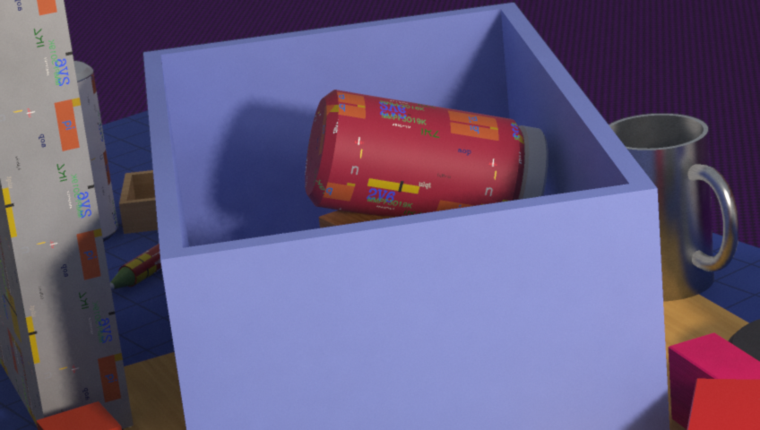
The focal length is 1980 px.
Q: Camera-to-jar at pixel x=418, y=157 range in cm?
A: 119.7
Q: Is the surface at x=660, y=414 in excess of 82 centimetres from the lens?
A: yes
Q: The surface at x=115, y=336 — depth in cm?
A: 119.0
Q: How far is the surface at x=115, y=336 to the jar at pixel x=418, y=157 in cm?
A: 21.2
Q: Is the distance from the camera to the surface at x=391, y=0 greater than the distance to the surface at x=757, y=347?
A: yes
